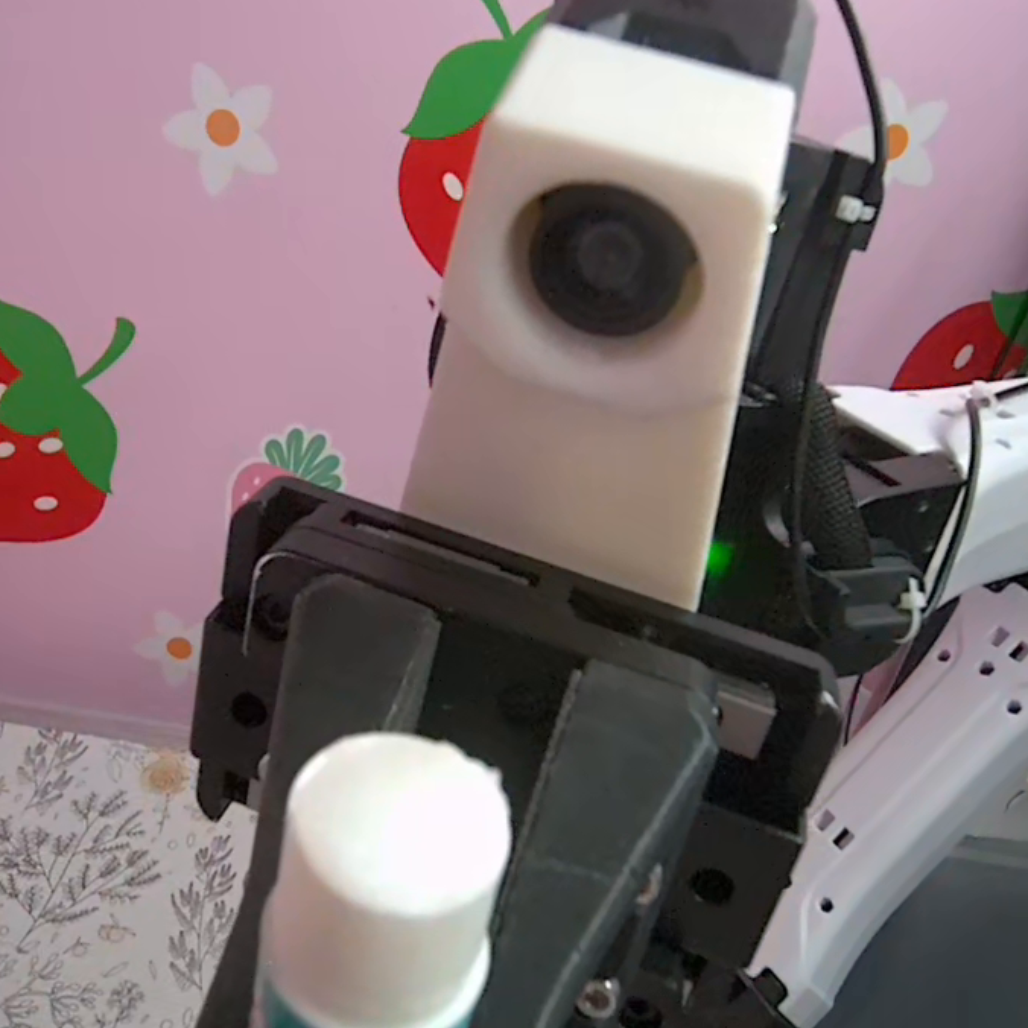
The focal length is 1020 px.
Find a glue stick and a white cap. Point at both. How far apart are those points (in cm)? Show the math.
Glue stick: at (396, 844), depth: about 7.8 cm
White cap: at (376, 952), depth: about 7.6 cm
Gap across the image: about 0.7 cm
Depth gap = 7.8 - 7.6 = 0.2 cm
Straight-line distance = sqrt(gap across the image^2 + depth gap^2) = sqrt(0.7^2 + 0.2^2) = 0.7 cm
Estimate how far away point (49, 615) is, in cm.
69.1
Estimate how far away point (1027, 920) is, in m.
0.696
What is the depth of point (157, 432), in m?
0.633
